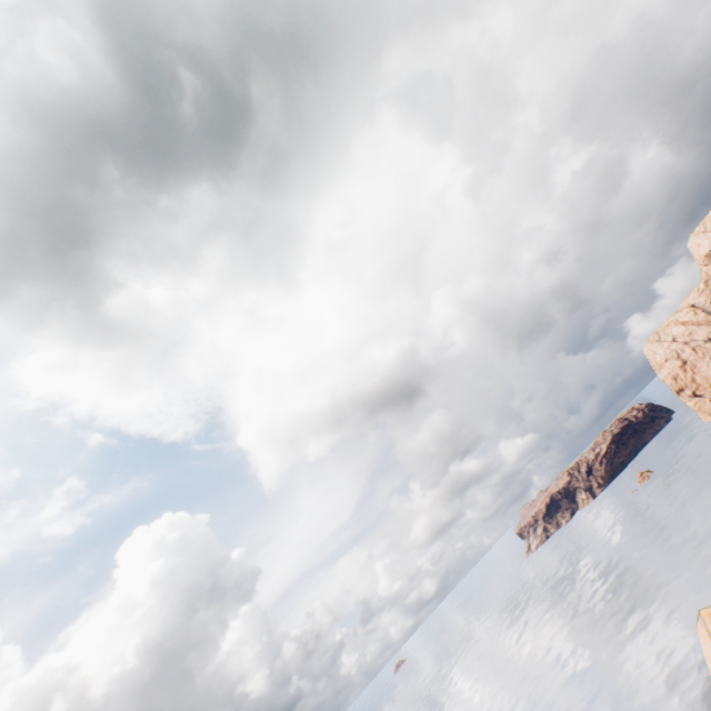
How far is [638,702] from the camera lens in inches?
1844

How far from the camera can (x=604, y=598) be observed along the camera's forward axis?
255ft

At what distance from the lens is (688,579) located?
58.3 m

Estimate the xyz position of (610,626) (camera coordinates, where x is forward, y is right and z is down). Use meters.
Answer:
(67.06, 48.10, 51.03)

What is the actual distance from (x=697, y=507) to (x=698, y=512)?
2.97m

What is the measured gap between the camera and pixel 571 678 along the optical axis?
64375 mm

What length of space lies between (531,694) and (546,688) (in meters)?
4.86

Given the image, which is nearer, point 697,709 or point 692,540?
point 697,709

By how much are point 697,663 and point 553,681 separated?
35.4 m

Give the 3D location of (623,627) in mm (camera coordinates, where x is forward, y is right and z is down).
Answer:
(63062, 47592, 48184)

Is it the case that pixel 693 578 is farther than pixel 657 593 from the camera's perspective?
No

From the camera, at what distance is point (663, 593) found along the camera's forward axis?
6088 centimetres

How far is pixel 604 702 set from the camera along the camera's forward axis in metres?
52.2

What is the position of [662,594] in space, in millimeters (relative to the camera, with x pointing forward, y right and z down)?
(60906, 52627, 41017)

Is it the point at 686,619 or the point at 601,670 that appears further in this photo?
the point at 601,670

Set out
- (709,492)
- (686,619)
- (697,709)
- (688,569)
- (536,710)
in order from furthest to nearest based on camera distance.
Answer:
(709,492) → (536,710) → (688,569) → (686,619) → (697,709)

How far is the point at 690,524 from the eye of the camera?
7144 cm

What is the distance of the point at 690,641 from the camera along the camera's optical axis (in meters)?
47.5

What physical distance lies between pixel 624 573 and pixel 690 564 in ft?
72.1

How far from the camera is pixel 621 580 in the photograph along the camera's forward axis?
77.7 metres

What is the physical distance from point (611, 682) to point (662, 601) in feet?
52.4

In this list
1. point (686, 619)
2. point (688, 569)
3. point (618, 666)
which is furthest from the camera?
point (688, 569)

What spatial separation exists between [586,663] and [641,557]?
28118 millimetres
